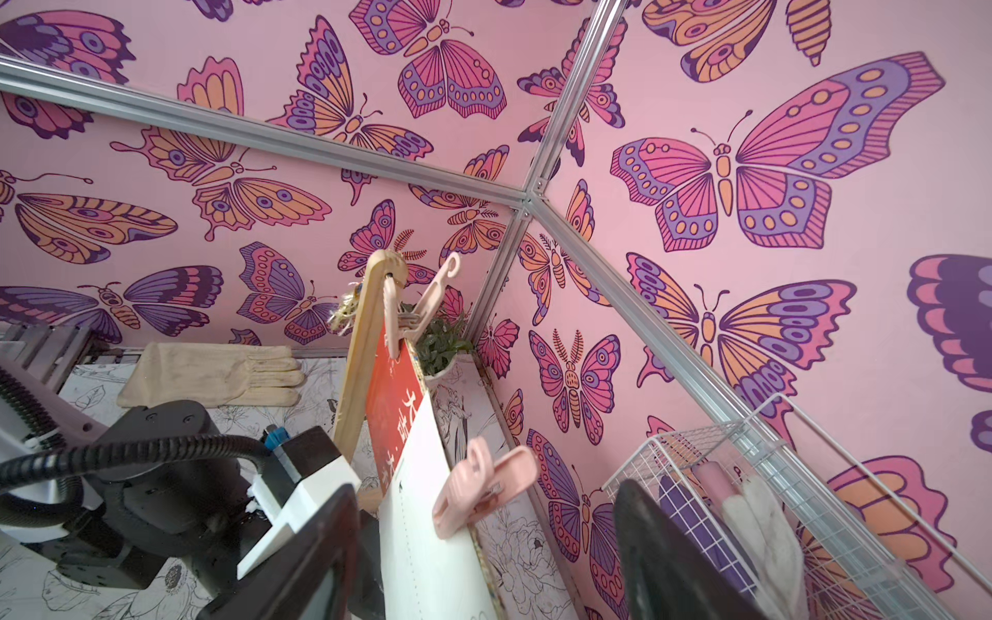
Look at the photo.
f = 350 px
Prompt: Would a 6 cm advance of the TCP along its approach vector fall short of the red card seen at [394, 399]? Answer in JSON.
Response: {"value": true}

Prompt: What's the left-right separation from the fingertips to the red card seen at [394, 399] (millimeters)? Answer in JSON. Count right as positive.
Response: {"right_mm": -65}

